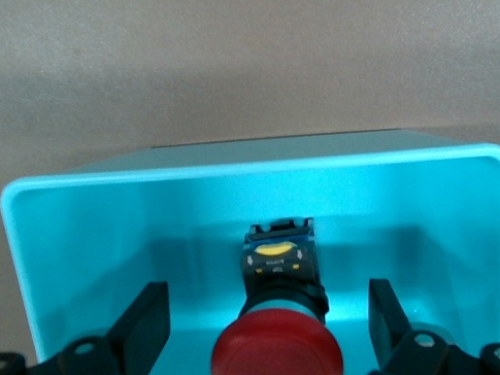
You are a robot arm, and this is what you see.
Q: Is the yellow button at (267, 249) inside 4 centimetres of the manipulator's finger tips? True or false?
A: True
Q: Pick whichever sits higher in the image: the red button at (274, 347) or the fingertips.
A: The fingertips
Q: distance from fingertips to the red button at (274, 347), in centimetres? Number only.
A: 5.6
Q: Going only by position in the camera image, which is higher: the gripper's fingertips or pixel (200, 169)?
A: Pixel (200, 169)
